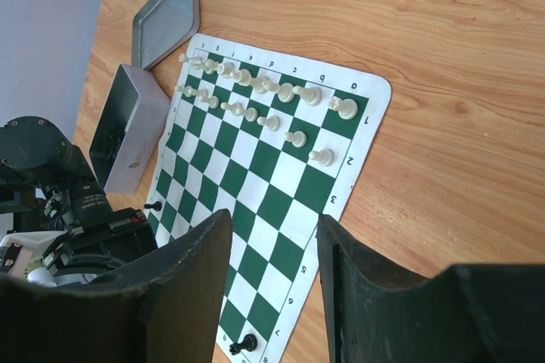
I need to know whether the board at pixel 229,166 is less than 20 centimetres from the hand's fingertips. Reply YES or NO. NO
